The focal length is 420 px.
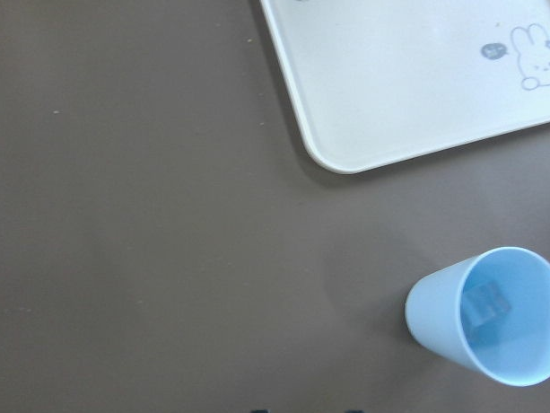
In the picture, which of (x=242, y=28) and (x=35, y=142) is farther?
(x=242, y=28)

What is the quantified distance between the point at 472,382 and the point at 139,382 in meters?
0.24

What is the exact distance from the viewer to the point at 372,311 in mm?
307

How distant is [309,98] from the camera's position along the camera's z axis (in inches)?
13.29

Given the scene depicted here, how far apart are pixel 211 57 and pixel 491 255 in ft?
0.81

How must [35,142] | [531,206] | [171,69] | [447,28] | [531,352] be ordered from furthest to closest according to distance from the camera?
[447,28], [531,206], [171,69], [35,142], [531,352]

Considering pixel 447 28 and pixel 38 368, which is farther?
pixel 447 28

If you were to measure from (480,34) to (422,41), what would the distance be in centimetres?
6.1

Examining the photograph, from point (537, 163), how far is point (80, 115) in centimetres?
37.7

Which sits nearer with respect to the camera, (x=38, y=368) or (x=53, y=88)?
(x=38, y=368)

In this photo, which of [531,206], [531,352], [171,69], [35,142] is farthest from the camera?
[531,206]

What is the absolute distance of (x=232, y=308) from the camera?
11.46 inches

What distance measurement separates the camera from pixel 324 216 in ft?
1.04

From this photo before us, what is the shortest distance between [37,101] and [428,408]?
1.173ft

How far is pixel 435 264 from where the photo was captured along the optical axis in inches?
12.79

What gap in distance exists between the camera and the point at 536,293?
0.857 feet

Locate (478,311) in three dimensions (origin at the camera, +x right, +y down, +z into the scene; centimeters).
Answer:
(14.9, 7.6, 30.2)

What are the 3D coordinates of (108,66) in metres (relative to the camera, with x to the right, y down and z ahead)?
(-0.125, -0.105, 0.316)

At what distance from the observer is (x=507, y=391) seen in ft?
1.02

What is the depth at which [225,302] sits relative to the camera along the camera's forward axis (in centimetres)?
29.1

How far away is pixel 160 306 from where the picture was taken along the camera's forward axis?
28.3cm

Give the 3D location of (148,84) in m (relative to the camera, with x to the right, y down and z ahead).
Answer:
(-0.096, -0.092, 0.318)

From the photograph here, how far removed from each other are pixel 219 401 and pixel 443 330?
0.496 feet
